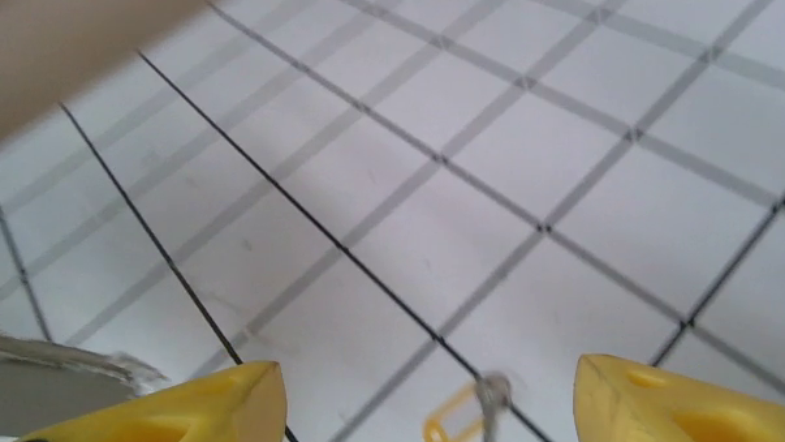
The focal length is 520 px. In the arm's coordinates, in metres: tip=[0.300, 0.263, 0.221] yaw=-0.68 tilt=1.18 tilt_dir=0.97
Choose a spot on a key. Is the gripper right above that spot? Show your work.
Key: pixel (479, 412)
Where the gripper would land: below the image
Offset right in the image ≈ -0.011 m
Offset up in the image ≈ 0.058 m
Image right, in the arm's axes = (cos(yaw), sin(yaw)) = (cos(-0.68), sin(-0.68)) = (0.778, -0.629)
Image up, in the arm's axes = (-sin(yaw), cos(yaw)) = (0.629, 0.778)
Move = offset right × image right + offset up × image up = -0.011 × (0.778, -0.629) + 0.058 × (0.629, 0.778) = (0.028, 0.052) m
New position = tip + move = (0.300, 0.263) + (0.028, 0.052) = (0.328, 0.315) m
Distance to move = √(0.028² + 0.052²) = 0.059 m
Lined up (within 0.02 m)? 0.059 ≥ 0.02, so no
